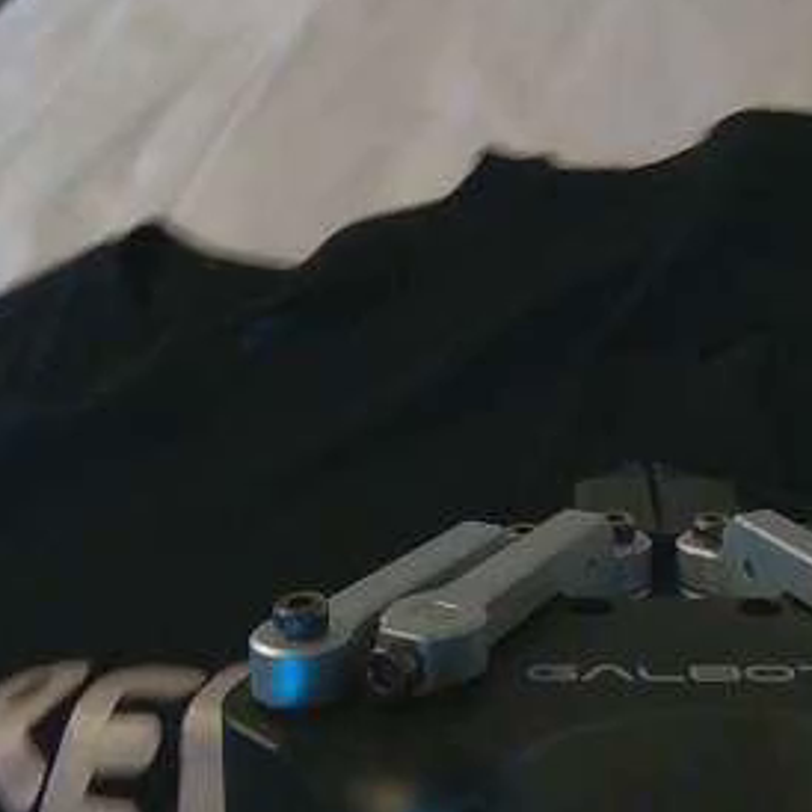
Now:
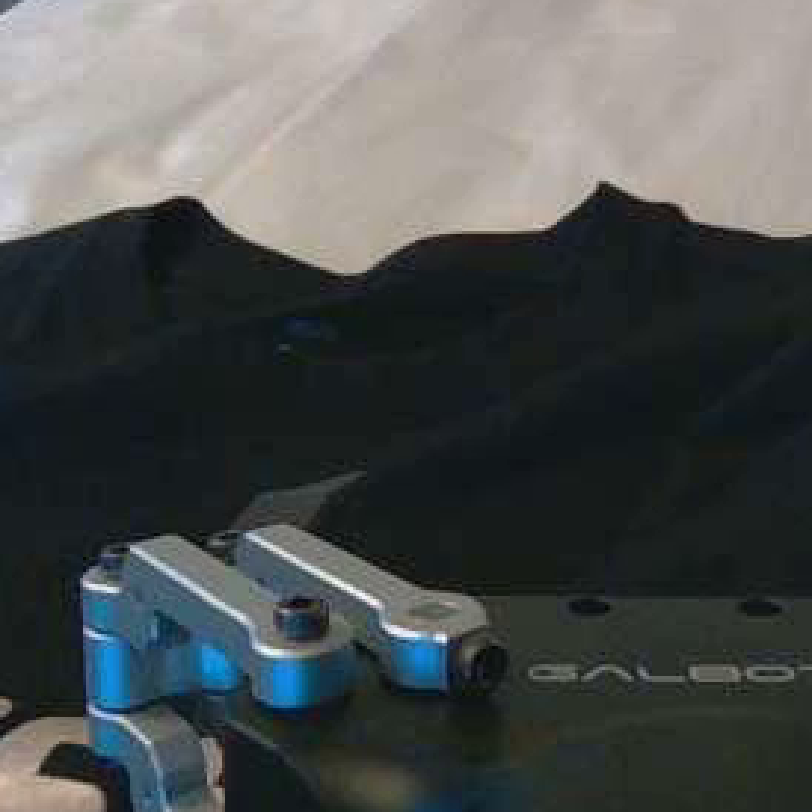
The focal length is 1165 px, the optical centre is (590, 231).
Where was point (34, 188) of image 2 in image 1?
[30, 223]
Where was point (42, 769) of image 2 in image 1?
[115, 709]
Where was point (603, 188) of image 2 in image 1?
[488, 155]
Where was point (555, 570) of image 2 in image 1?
[474, 495]
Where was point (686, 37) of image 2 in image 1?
out of view
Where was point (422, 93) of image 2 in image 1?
[342, 70]
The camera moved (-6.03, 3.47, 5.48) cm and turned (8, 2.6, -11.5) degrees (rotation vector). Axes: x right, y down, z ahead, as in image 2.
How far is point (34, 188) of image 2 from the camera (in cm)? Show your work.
Same point in image 1: (30, 223)
Lens distortion: small
With the camera's turn undone = (30, 223) rotated by (-8, -2.6, 11.5) degrees = (-41, 267)
Shift in y = 267 - 188 = 79 px
Pixels from centre = 267 - 231 = 36 px
Depth = (focal length · move down - pixels from centre · move ahead) / shift = (1165 · 3.47 - 36 · 5.48) / 79 = (4042.55 - 197.28) / 79 = 3845.27 / 79 = 48.7 cm
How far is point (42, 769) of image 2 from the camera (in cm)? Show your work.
Same point in image 1: (115, 709)
Lens distortion: small
With the camera's turn undone = (115, 709) rotated by (-8, -2.6, 11.5) degrees = (-93, 801)
Shift in x = -93 - 42 = -135 px
Pixels from centre = -93 - 590 = -683 px
Depth = (focal length · move right - pixels from centre · move ahead) / shift = (1165 · (-6.03) - (-683) · 5.48) / (-135) = (-7024.95 - (-3742.84)) / (-135) = -3282.11 / (-135) = 24.3 cm
